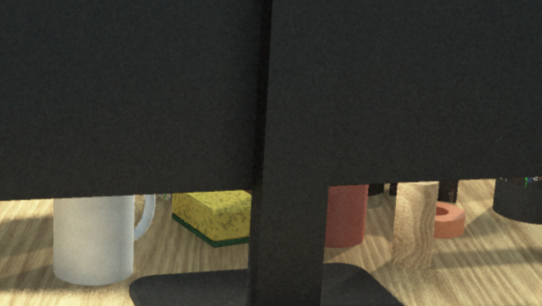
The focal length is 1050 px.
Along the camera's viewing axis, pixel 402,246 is 99.5 centimeters out.
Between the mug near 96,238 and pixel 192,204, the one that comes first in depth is the mug near 96,238.
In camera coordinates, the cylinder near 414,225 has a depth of 98.6 centimeters.
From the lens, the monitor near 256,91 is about 81.2 centimeters away.
